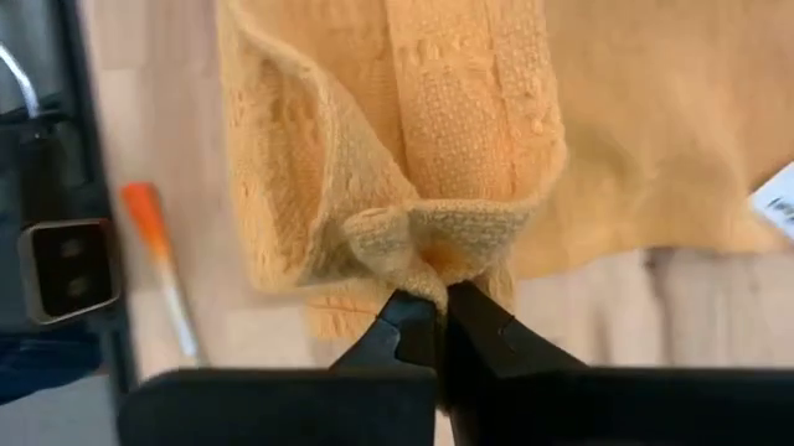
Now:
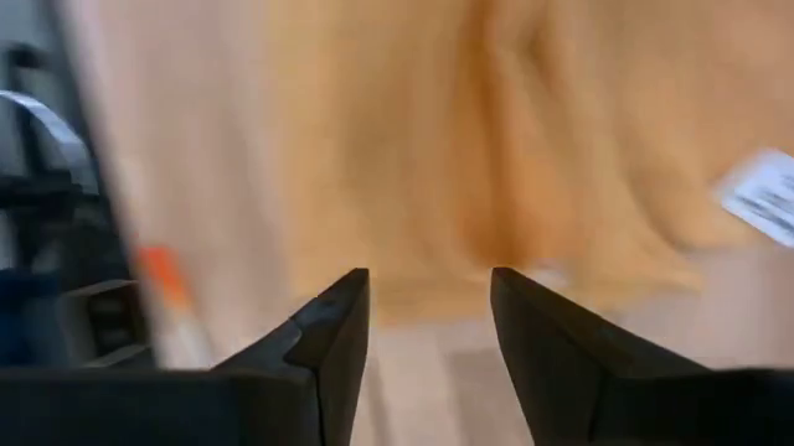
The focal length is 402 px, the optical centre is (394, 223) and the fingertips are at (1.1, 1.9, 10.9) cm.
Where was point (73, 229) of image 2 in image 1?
[26, 151]
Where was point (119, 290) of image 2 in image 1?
[84, 229]
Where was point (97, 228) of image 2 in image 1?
[66, 151]
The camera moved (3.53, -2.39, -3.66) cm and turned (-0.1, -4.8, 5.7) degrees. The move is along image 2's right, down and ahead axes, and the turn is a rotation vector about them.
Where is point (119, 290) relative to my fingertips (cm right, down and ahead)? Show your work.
In image 1: (84, 229)
Lens distortion: small
Corrected for the turn = (84, 229) rotated by (0.1, 4.8, -5.7) degrees = (136, 255)
Parallax in y = 255 - 290 = -35 px
Pixels from centre = 255 - 223 = 32 px
Depth = (focal length · move down - pixels from centre · move ahead) / parallax = (402 · (-2.39) - 32 · (-3.66)) / (-35) = (-960.78 - (-117.12)) / (-35) = -843.66 / (-35) = 24.1 cm
Right of the camera ≈ -16.7 cm
Down from the camera ≈ 4.1 cm
Offset = (right, down, depth) - fingertips = (-16.7, 4.1, 24.1) - (1.1, 1.9, 10.9) = (-17.8, 2.2, 13.2) cm
Is that point where the fingertips would close? no
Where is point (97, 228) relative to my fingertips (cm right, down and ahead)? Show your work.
In image 1: (66, 151)
Lens distortion: small
Corrected for the turn = (66, 151) rotated by (0.1, 4.8, -5.7) degrees = (113, 184)
Parallax in y = 184 - 228 = -44 px
Pixels from centre = 184 - 223 = -39 px
Depth = (focal length · move down - pixels from centre · move ahead) / parallax = (402 · (-2.39) - (-39) · (-3.66)) / (-44) = (-960.78 - 142.74) / (-44) = -1103.52 / (-44) = 25.1 cm
Right of the camera ≈ -18.8 cm
Down from the camera ≈ 0.3 cm
Offset = (right, down, depth) - fingertips = (-18.8, 0.3, 25.1) - (1.1, 1.9, 10.9) = (-19.9, -1.6, 14.2) cm
Is that point where the fingertips would close? no
